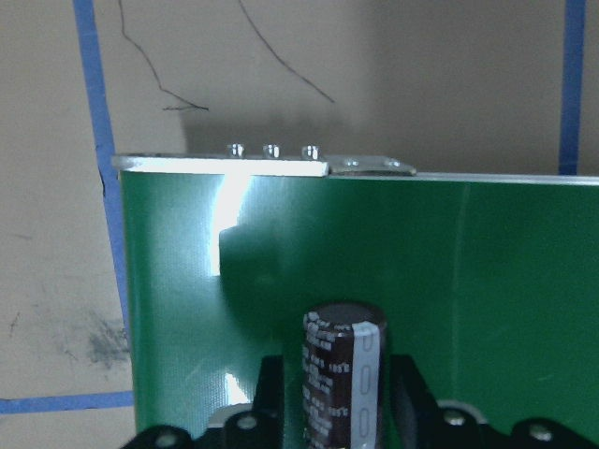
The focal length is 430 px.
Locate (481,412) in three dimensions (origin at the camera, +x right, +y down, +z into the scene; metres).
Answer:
(0.074, 0.079, 0.180)

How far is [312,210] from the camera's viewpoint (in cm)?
16.3

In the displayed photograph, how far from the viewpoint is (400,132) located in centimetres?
22.6

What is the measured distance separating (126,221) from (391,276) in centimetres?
10.4

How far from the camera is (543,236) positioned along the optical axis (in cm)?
16.7

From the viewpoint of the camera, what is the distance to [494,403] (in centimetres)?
18.0

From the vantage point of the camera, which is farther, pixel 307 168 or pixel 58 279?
pixel 58 279

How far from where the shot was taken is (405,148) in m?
0.23

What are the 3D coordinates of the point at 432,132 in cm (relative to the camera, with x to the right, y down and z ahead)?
(6.7, -4.8, 22.6)

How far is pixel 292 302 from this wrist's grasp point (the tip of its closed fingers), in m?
0.03

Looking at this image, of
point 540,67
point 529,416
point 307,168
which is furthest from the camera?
point 540,67

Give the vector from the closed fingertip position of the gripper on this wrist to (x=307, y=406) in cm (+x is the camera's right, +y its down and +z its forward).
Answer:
(-1.0, 0.9, -0.1)

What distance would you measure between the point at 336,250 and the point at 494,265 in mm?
62

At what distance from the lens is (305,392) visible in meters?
0.16

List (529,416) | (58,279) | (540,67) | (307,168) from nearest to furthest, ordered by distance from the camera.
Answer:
(307,168), (529,416), (540,67), (58,279)

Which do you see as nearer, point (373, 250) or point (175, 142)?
point (373, 250)

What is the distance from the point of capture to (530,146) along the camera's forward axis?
227 mm

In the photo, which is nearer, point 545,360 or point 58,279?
point 545,360

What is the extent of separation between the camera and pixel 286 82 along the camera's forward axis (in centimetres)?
22.2

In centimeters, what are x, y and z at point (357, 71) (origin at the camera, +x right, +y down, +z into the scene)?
(2.8, -7.8, 22.1)

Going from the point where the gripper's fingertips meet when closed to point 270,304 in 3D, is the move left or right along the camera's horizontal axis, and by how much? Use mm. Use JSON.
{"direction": "left", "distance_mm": 25}

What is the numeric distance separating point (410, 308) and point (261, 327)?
60 millimetres

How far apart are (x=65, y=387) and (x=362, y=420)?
19.6 centimetres

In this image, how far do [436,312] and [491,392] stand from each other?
4.3cm

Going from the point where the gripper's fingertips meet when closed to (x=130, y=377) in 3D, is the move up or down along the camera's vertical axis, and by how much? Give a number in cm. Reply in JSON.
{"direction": "down", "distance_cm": 3.3}

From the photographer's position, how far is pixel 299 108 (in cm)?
22.4

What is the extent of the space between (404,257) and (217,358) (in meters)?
0.09
